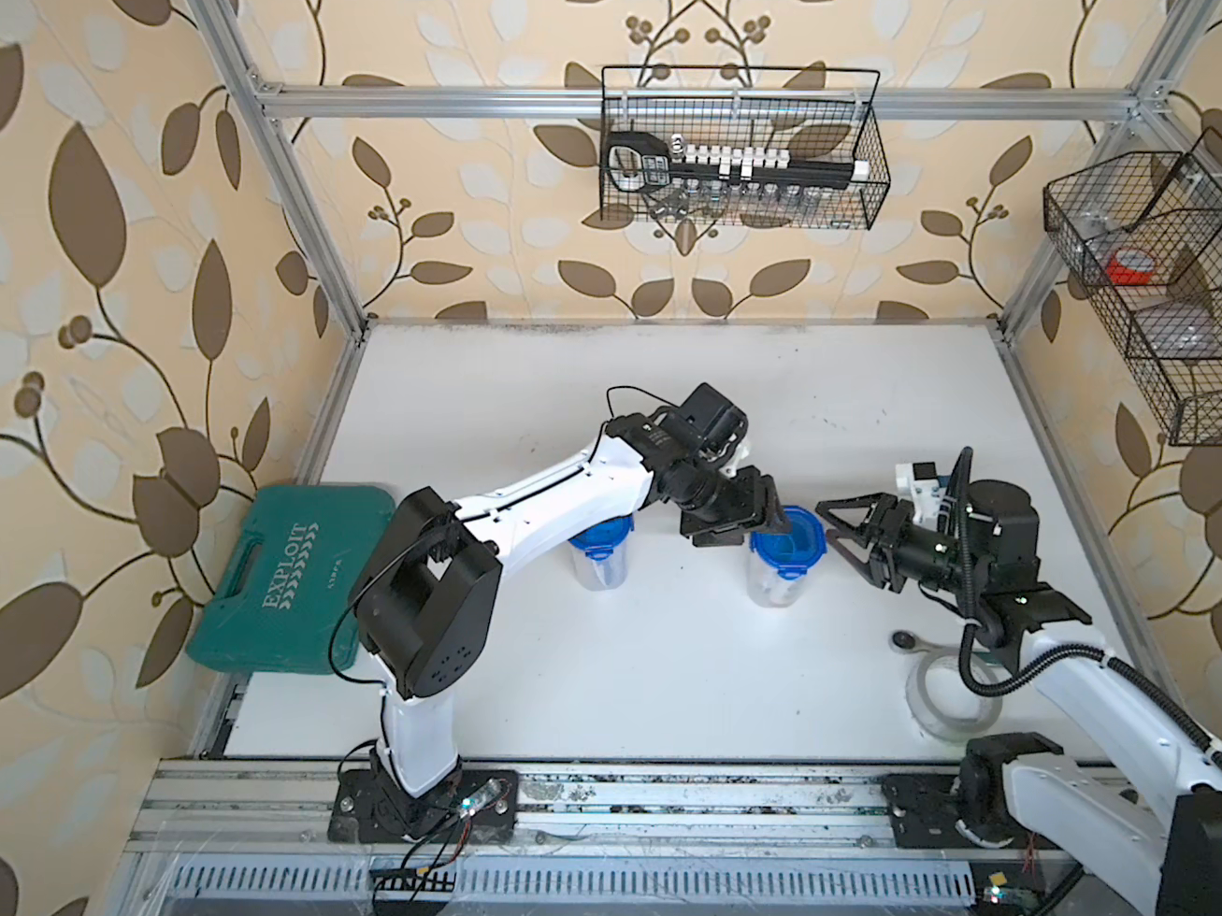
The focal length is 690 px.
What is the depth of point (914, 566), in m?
0.724
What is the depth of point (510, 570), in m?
0.505
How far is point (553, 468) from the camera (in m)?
0.573
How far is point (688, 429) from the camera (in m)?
0.686
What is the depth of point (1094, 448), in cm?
105.6
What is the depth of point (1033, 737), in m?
0.681
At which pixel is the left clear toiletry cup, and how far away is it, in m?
(598, 574), 0.876 m
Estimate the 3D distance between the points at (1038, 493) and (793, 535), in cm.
44.3
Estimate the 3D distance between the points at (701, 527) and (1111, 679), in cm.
38.3
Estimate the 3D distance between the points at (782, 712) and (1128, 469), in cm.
60.9
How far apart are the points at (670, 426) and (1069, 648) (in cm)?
38.8
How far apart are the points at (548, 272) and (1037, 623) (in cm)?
86.9
